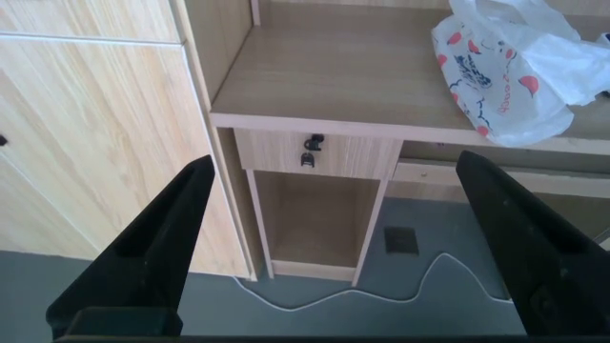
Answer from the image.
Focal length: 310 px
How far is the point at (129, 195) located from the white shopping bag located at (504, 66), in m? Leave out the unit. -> 0.743
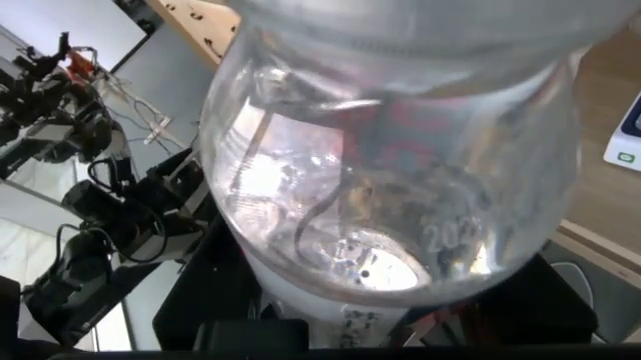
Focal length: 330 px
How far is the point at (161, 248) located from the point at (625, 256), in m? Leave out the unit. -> 0.734
